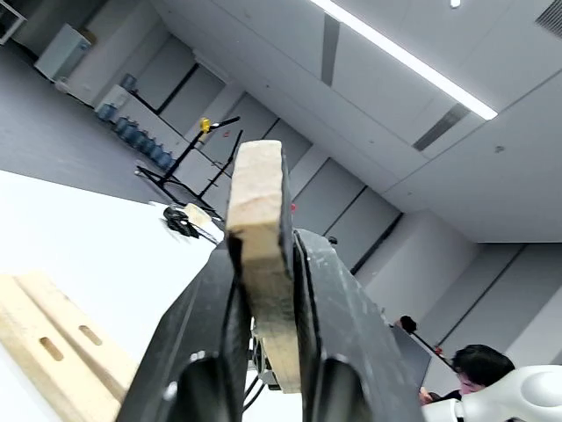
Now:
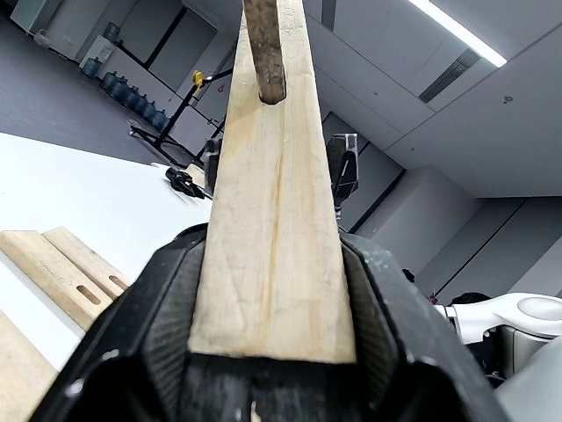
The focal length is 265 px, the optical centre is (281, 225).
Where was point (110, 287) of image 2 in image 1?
[78, 340]
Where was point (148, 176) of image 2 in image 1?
[145, 215]
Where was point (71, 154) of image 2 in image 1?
[65, 192]
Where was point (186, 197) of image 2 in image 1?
[181, 236]
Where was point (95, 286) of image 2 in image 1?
[61, 338]
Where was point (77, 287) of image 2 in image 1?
[40, 340]
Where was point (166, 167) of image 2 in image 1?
[164, 206]
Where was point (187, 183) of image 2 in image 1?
[183, 222]
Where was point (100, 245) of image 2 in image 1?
[77, 289]
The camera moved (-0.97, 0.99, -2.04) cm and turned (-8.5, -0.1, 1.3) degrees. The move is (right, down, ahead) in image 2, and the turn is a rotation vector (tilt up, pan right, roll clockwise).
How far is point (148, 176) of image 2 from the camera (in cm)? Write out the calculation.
In image 1: (145, 215)
Lens distortion: small
Without the rotation = (145, 215) rotated by (8.5, 0.1, -1.3) degrees = (143, 178)
Shift in x = 143 - 148 = -5 px, too small to triangulate
Depth ≈ 78.2 cm
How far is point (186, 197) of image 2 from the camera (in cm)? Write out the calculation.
In image 1: (181, 236)
Lens distortion: small
Without the rotation = (181, 236) rotated by (8.5, 0.1, -1.3) degrees = (181, 199)
Shift in x = 181 - 186 = -5 px, too small to triangulate
Depth ≈ 86.1 cm
